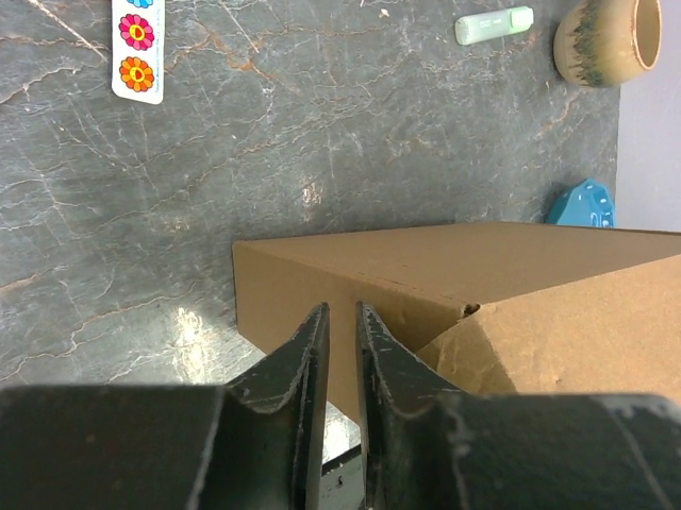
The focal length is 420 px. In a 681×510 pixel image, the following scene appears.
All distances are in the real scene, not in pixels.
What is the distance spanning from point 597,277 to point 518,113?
1.208 ft

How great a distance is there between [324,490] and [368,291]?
0.829 ft

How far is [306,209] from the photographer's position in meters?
0.30

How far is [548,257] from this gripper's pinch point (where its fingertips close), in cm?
10.0

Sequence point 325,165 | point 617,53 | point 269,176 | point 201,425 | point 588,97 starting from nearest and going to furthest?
point 201,425
point 269,176
point 325,165
point 617,53
point 588,97

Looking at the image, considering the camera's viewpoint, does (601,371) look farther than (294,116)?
No

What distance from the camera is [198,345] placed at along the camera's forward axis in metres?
0.26

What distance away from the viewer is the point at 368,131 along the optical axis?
12.84 inches

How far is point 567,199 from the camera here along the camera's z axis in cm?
50.5

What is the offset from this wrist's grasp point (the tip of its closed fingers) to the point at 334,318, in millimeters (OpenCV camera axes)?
(-3, 7, 21)

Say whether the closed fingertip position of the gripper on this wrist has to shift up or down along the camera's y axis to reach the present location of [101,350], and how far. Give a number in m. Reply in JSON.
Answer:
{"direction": "down", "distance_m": 0.032}

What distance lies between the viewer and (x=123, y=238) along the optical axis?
0.740 ft

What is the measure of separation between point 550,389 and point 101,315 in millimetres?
217

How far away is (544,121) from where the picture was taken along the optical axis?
496mm

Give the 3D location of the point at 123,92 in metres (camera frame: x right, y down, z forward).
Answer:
(-0.117, -0.086, 0.216)

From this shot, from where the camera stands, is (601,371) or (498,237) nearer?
(601,371)

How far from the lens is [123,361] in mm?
232

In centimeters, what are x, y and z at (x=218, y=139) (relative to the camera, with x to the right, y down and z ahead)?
(-7.8, -7.1, 25.3)

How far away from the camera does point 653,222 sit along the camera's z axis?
2.157 feet

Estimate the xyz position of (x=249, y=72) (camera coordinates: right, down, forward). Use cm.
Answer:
(-6.1, -11.5, 26.0)

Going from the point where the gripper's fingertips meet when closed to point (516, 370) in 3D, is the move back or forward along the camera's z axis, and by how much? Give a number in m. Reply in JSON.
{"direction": "back", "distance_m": 0.036}

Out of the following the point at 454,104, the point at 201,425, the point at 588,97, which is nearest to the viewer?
the point at 201,425

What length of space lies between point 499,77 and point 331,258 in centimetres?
34.3

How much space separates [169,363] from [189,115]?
0.482 feet

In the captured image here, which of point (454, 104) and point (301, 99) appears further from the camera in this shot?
point (454, 104)

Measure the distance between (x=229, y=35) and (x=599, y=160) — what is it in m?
0.57

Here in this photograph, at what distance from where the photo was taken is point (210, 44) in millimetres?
244
